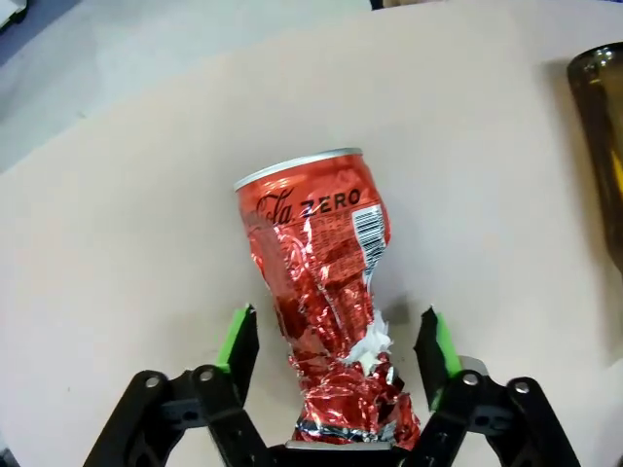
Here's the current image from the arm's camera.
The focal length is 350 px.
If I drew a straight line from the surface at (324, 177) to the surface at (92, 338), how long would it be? 0.160 metres
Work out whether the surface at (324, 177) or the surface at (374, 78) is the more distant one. the surface at (374, 78)
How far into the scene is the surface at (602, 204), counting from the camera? 0.151 metres
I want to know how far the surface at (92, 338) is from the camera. 0.168 metres
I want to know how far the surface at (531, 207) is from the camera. 0.155 metres
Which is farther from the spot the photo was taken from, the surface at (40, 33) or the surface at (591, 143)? the surface at (40, 33)
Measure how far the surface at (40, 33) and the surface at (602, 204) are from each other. 1.800 metres
